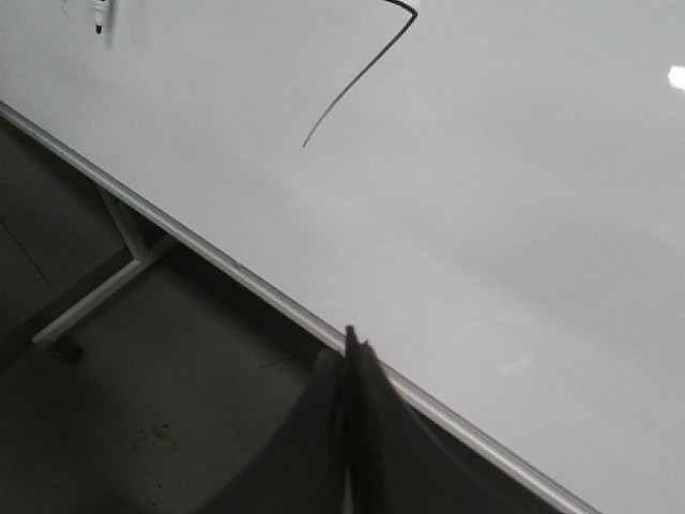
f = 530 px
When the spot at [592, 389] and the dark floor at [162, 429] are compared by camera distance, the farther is the dark floor at [162, 429].
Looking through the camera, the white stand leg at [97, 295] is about 1.21 metres away.
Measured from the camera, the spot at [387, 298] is 0.43 metres away.
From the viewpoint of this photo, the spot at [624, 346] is 0.34 metres away.
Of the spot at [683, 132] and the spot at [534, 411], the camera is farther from the spot at [534, 411].
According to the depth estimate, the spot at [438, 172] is 0.38 metres from the camera.
